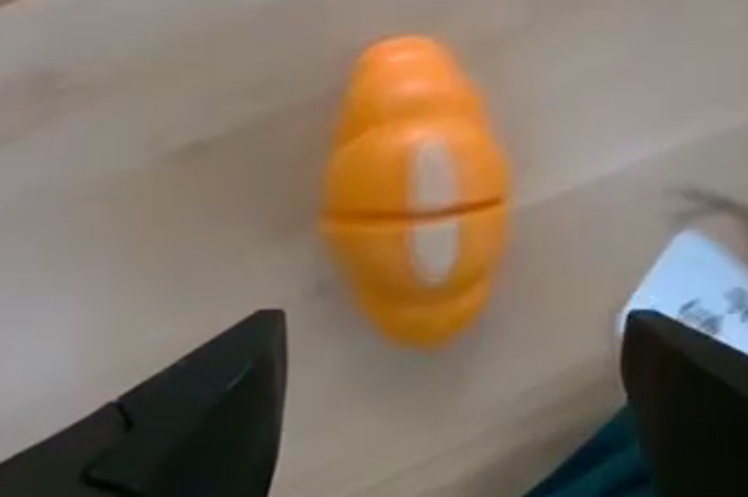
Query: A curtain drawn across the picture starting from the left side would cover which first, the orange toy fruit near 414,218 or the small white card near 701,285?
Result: the orange toy fruit
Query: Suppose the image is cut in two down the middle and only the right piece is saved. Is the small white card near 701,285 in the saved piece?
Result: yes
